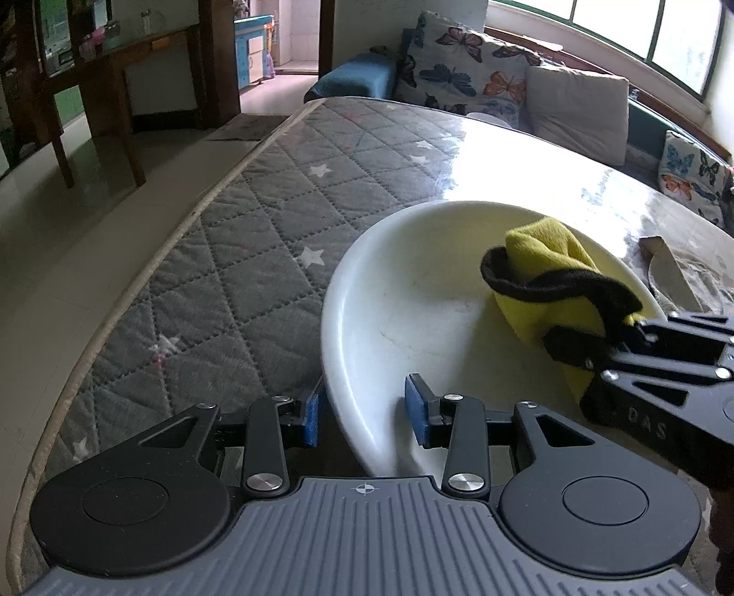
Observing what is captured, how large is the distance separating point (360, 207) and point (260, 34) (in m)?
3.154

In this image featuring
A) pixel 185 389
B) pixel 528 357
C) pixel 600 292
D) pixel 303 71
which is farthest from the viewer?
pixel 303 71

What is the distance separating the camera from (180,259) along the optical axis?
0.224m

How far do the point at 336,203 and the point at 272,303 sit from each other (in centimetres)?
11.3

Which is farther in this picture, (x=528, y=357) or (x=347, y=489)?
(x=528, y=357)

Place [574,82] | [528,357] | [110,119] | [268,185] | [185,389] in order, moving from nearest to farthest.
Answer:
1. [185,389]
2. [528,357]
3. [268,185]
4. [574,82]
5. [110,119]

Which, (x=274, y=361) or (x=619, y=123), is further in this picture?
(x=619, y=123)

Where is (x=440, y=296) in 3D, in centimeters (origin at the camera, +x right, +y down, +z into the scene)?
(4.5, -0.3, 20.5)

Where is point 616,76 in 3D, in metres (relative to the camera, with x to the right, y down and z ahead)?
(1.212, -1.097, 1.053)

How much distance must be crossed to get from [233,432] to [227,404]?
0.085m

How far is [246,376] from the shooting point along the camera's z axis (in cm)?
17.4

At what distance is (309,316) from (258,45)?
322.8 centimetres

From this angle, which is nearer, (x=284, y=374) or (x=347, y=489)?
(x=347, y=489)

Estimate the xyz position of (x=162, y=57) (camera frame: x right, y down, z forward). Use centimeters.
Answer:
(-132.2, -158.2, 149.7)

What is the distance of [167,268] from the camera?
0.716 feet

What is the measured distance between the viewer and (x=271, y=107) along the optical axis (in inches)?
83.30

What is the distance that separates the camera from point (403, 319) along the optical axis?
0.626 feet

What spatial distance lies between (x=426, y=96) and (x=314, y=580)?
5.302ft

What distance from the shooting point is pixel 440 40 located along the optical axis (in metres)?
1.156

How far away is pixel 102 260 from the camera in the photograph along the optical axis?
1.111 metres

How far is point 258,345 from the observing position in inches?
7.36

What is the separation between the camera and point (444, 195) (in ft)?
0.976

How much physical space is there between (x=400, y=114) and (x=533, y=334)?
384mm
